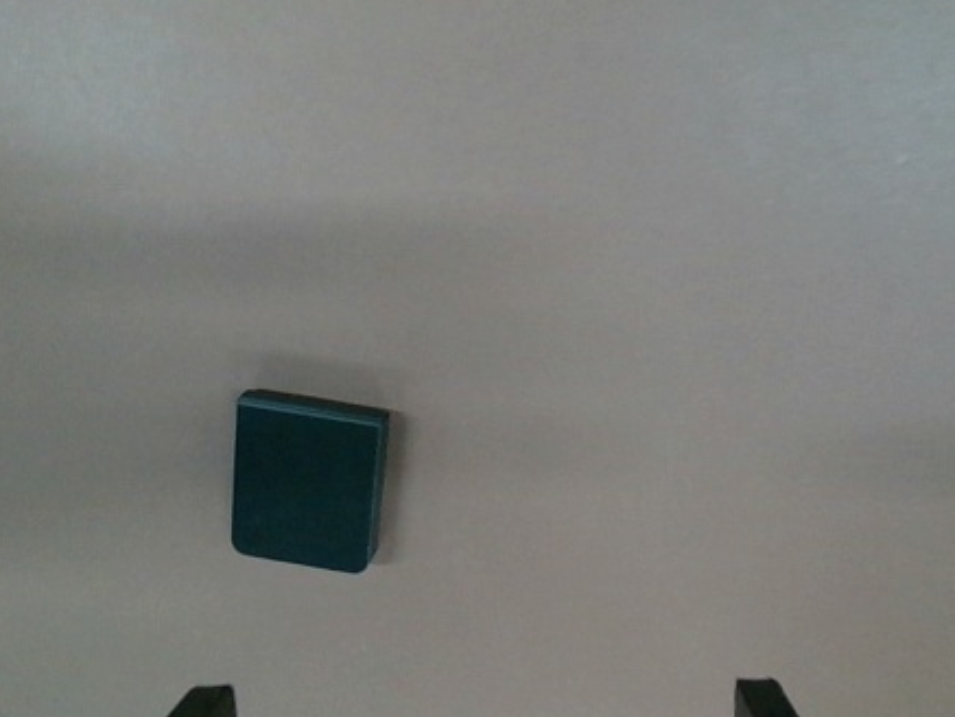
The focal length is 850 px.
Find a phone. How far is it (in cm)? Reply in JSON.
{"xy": [309, 477], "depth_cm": 40.9}
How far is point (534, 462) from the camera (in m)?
0.417
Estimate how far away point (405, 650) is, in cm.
45.2
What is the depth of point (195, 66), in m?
0.380
